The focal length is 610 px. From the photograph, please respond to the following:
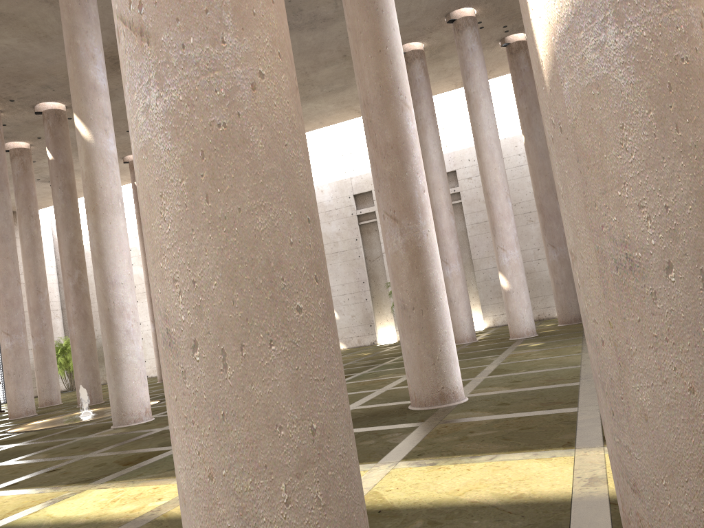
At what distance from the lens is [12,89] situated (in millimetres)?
19683

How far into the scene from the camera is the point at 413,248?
8.82 m

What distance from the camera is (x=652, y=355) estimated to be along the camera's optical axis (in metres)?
2.59

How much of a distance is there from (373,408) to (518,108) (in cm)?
1591

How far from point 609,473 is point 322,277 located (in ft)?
10.3

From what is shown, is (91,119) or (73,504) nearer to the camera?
(73,504)

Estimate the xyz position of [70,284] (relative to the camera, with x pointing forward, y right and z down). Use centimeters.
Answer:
(2064, -953, 69)

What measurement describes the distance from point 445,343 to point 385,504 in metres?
4.30

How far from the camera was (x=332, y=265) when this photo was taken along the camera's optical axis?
1185 inches

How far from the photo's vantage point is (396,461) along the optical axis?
594cm

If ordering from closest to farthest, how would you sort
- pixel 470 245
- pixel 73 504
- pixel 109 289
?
pixel 73 504 → pixel 109 289 → pixel 470 245

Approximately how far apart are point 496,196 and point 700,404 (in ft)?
55.4

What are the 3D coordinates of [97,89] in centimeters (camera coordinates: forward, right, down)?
(1338, -559, -382)

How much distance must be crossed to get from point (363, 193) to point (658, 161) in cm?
2743

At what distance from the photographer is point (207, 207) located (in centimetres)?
244

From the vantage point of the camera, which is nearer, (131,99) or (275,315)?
(275,315)

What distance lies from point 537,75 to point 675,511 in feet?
6.79

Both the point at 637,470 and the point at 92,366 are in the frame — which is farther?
the point at 92,366

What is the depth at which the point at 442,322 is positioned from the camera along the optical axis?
8794mm

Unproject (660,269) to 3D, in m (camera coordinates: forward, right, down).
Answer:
(2.56, 1.30, 0.02)

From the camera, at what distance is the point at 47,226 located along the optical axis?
36.5 meters

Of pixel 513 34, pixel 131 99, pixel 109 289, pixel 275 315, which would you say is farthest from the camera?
pixel 513 34

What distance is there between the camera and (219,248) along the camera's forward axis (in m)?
2.42
